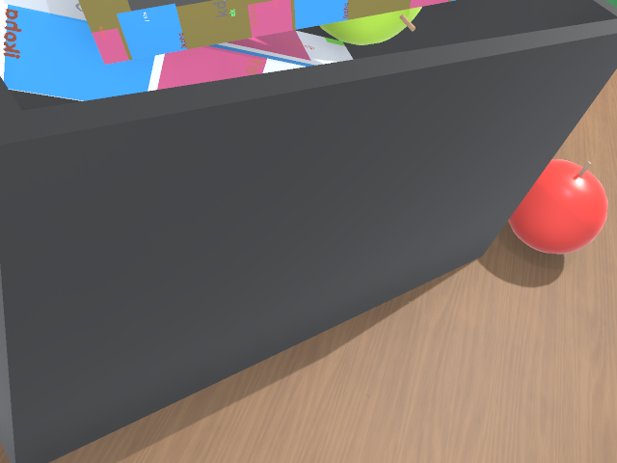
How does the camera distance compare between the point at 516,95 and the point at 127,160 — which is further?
the point at 516,95

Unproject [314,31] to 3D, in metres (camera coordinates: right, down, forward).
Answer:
(0.005, -0.144, 0.461)

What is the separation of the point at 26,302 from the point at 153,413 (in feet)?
0.406

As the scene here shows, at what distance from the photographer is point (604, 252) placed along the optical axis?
0.468 m

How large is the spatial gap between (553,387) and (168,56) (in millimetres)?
273

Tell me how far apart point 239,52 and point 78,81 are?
2.84 inches

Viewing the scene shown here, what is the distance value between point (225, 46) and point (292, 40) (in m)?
0.046

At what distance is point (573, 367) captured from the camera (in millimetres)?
379

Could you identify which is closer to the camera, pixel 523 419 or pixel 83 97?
pixel 83 97

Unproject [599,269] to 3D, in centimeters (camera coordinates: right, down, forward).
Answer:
(20.5, 2.7, 45.2)

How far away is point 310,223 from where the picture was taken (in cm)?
24.7

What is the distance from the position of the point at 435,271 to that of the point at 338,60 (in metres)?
0.141

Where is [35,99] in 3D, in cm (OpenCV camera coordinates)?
(-15.5, -7.5, 36.2)

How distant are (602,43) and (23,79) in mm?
257

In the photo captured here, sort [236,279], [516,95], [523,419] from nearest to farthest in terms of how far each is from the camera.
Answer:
[236,279]
[516,95]
[523,419]

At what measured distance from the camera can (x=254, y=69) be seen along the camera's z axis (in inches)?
11.76

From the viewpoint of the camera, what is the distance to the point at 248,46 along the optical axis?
300mm

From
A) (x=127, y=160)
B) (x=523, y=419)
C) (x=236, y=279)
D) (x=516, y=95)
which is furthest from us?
(x=523, y=419)

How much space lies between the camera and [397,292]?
0.373m

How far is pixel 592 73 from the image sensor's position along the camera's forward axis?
1.019 ft

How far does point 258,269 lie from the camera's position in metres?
0.248

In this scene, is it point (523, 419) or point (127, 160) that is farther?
point (523, 419)

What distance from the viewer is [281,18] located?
267 mm
